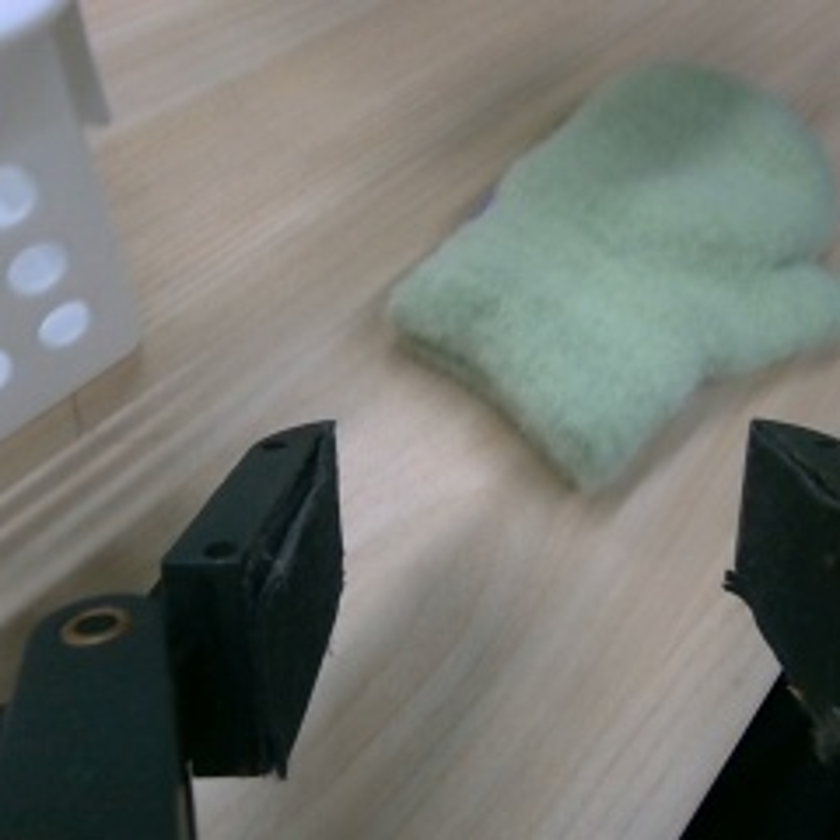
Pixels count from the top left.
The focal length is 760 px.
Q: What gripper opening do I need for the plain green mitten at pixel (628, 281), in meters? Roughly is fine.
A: Roughly 0.07 meters.
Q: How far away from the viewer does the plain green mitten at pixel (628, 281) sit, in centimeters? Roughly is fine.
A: 17 centimeters, roughly.
